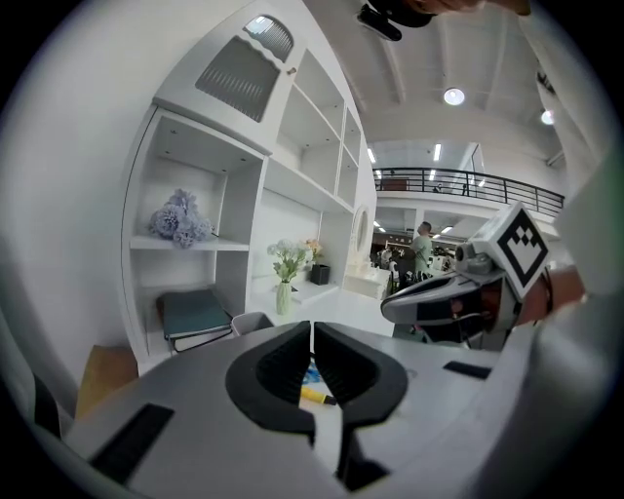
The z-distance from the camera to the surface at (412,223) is 4123 mm.
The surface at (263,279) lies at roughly 705 mm from the camera.
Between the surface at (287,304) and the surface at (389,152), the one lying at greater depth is the surface at (389,152).
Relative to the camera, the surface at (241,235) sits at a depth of 383 mm.
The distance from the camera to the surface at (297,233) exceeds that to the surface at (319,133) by 273 mm.
